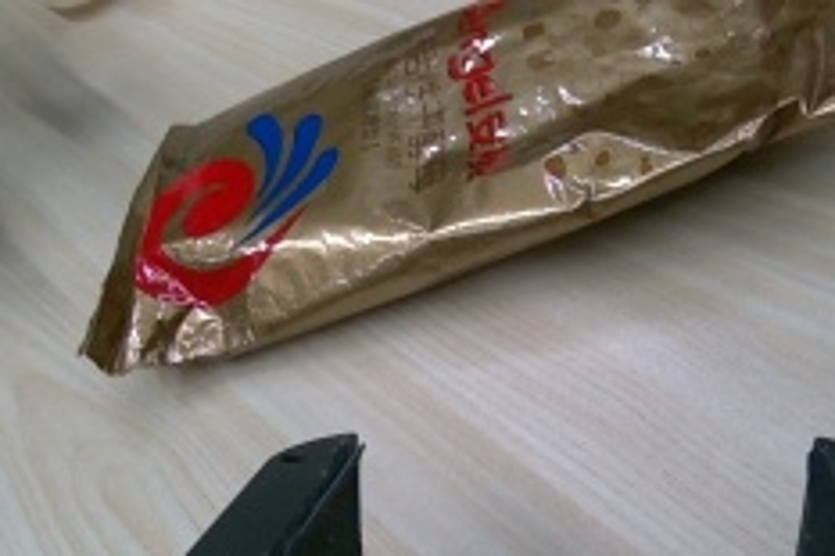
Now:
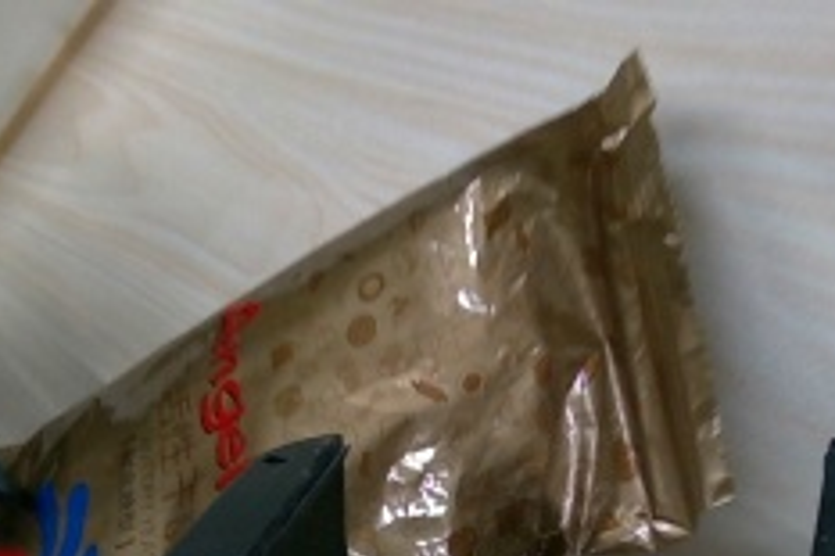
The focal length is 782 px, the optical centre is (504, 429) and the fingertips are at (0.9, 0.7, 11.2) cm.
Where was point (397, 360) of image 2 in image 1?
[639, 38]
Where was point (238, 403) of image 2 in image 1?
[488, 61]
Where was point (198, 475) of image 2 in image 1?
[444, 107]
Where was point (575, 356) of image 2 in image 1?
[801, 18]
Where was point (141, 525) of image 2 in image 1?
[385, 136]
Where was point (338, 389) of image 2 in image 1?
[586, 54]
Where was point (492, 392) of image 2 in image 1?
[721, 57]
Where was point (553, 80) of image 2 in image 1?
out of view
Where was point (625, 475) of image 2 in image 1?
out of view
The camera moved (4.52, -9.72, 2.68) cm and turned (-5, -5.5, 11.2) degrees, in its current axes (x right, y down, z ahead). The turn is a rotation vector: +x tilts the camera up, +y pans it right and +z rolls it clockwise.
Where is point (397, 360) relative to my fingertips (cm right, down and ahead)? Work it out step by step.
Match in image 1: (639, 38)
Lens distortion: small
Without the rotation = (639, 38) rotated by (5, 5.5, -11.2) degrees = (635, -87)
Parallax in y = -87 - 360 = -447 px
Pixels from centre = -87 - 429 = -516 px
Depth = (focal length * move down - pixels from centre * move ahead) / parallax = (782 * (-9.72) - (-516) * 2.68) / (-447) = (-7601.04 - (-1382.88)) / (-447) = -6218.16 / (-447) = 13.9 cm
Right of the camera = (x - centre x) * depth / focal length = (397 - 504) * 13.9 / 782 = -1.9 cm
Down from the camera = (y - centre y) * depth / focal length = (360 - 429) * 13.9 / 782 = -1.2 cm
Offset = (right, down, depth) - fingertips = (-1.9, -1.2, 13.9) - (0.9, 0.7, 11.2) = (-2.8, -1.9, 2.7) cm
Is that point where the fingertips would close? no
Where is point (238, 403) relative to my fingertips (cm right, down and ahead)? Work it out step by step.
Match in image 1: (488, 61)
Lens distortion: small
Without the rotation = (488, 61) rotated by (5, 5.5, -11.2) degrees = (482, -22)
Parallax in y = -22 - 403 = -425 px
Pixels from centre = -22 - 429 = -451 px
Depth = (focal length * move down - pixels from centre * move ahead) / parallax = (782 * (-9.72) - (-451) * 2.68) / (-425) = (-7601.04 - (-1208.68)) / (-425) = -6392.36 / (-425) = 15.0 cm
Right of the camera = (x - centre x) * depth / focal length = (238 - 504) * 15.0 / 782 = -5.1 cm
Down from the camera = (y - centre y) * depth / focal length = (403 - 429) * 15.0 / 782 = -0.5 cm
Offset = (right, down, depth) - fingertips = (-5.1, -0.5, 15.0) - (0.9, 0.7, 11.2) = (-6.0, -1.2, 3.8) cm
Is that point where the fingertips would close? no
